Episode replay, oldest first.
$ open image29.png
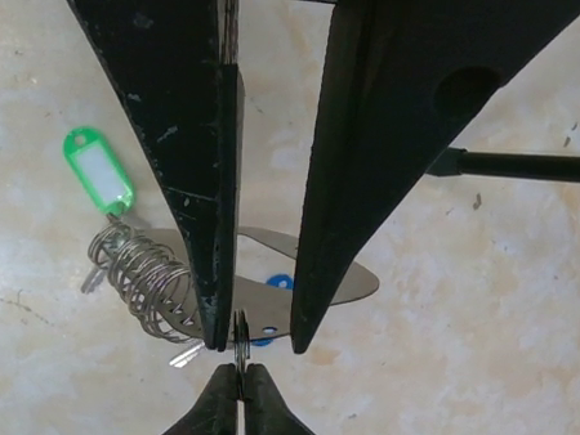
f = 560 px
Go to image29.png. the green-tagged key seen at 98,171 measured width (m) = 0.02
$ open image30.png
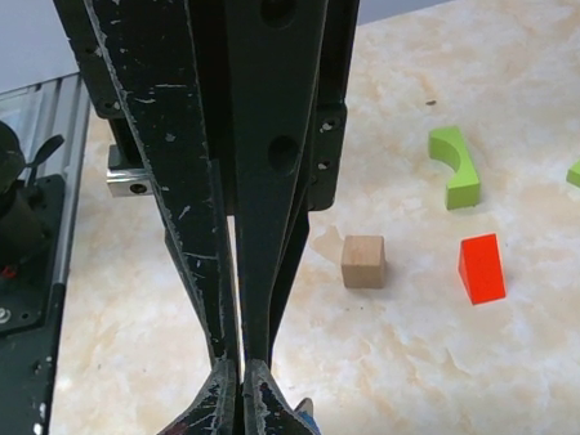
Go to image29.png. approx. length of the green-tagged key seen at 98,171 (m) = 0.05
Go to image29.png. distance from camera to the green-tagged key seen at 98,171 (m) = 0.30
